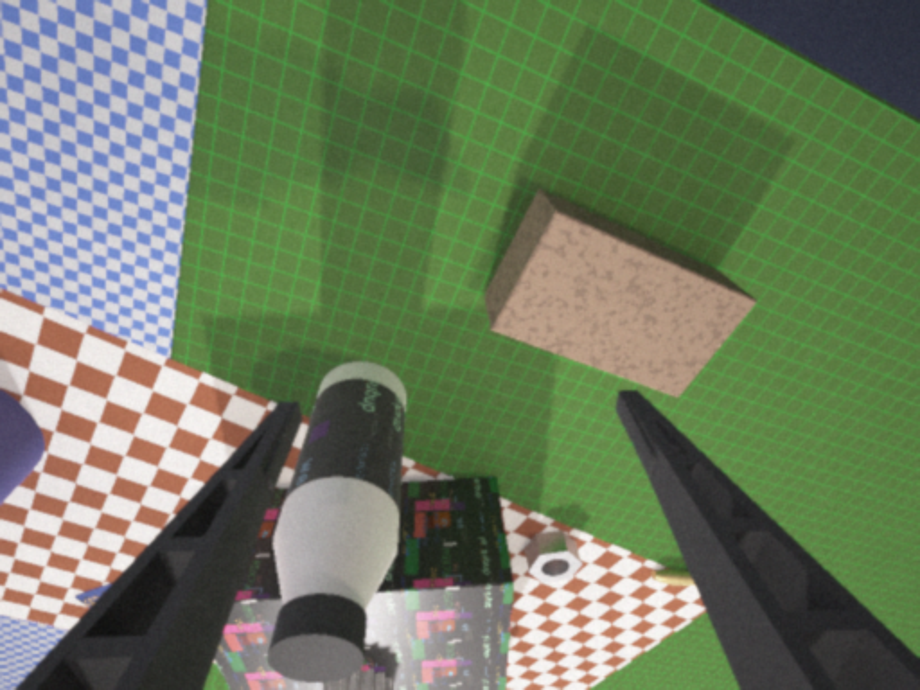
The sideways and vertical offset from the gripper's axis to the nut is 6.5 centimeters right and 21.0 centimeters down.
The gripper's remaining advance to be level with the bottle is 2.4 centimeters.
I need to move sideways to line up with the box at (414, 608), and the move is 2.2 centimeters left.
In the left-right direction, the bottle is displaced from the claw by 4.2 centimeters left.
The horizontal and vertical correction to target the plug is 16.2 centimeters right and 25.9 centimeters down.
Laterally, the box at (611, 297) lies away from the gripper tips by 6.6 centimeters right.
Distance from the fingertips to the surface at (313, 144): 13.9 centimeters.
